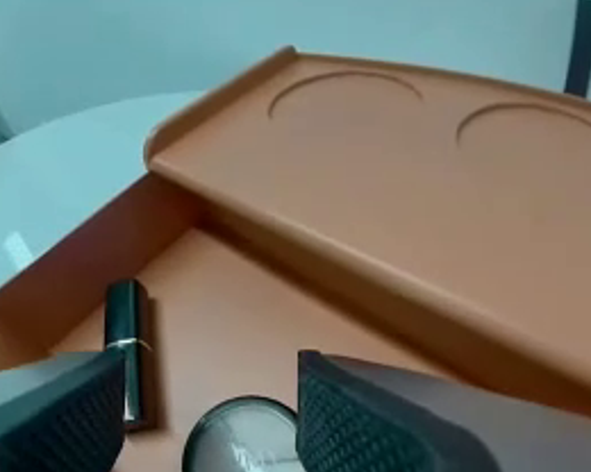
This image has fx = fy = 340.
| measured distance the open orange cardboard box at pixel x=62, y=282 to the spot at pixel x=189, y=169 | 91 millimetres |
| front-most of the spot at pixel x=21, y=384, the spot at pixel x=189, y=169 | the spot at pixel x=21, y=384 |
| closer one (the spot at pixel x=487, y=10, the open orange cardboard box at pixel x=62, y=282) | the open orange cardboard box at pixel x=62, y=282 |
